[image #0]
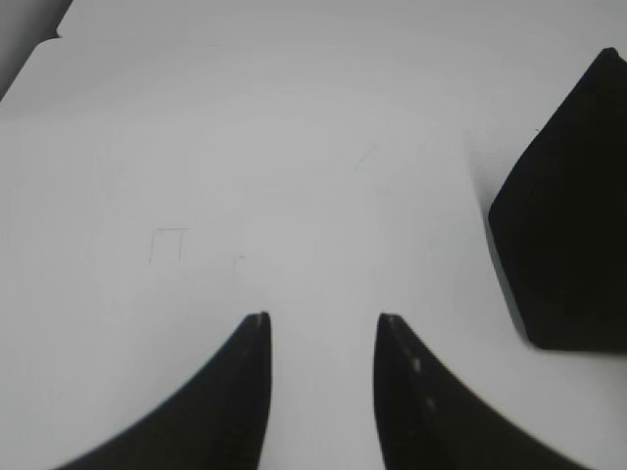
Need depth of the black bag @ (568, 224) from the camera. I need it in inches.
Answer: 10.3 inches
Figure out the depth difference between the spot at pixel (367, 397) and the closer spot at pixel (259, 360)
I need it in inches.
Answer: 6.7 inches
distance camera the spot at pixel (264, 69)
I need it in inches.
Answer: 18.6 inches
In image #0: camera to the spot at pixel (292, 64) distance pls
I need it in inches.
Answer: 18.9 inches
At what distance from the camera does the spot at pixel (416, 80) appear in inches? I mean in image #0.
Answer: 18.5 inches
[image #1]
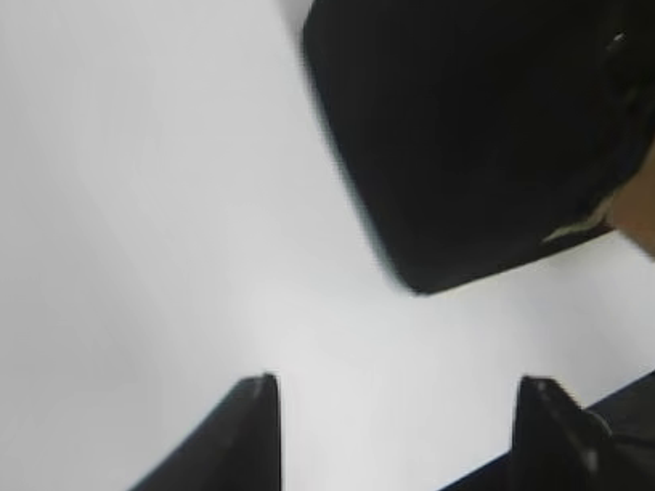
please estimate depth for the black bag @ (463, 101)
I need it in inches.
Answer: 11.1 inches
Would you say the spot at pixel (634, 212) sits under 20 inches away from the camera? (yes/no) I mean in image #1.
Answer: yes
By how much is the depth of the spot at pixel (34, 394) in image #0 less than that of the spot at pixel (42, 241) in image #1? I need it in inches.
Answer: 1.9 inches
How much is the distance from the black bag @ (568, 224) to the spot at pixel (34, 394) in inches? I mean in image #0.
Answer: 11.9 inches
